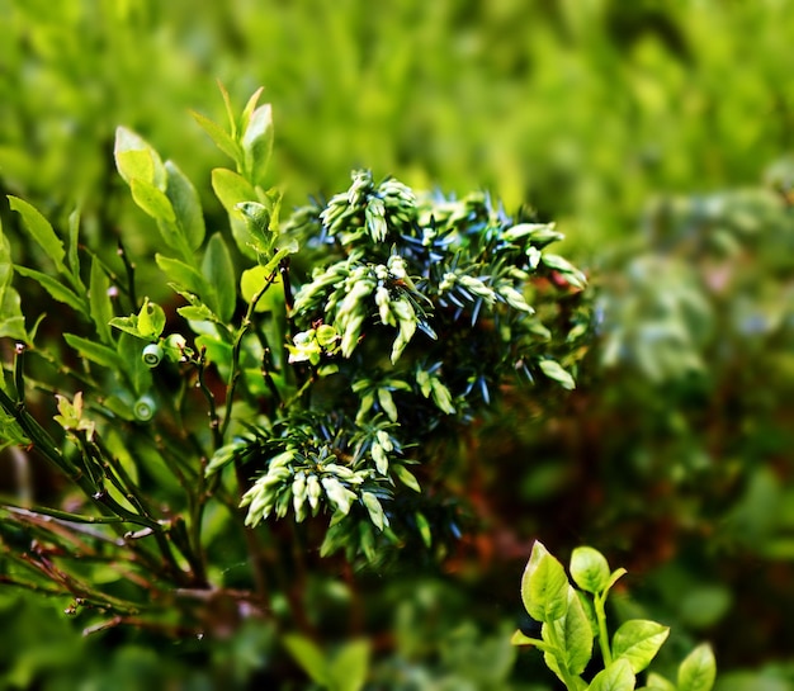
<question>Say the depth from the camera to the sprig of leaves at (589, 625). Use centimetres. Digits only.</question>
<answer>28.8</answer>
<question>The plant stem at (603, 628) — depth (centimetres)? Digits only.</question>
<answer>29.8</answer>
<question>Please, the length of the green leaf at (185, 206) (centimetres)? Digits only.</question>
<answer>2.2</answer>
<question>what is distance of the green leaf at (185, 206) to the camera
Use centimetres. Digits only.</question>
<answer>30.8</answer>
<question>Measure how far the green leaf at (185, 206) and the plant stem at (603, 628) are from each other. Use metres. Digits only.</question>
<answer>0.141</answer>
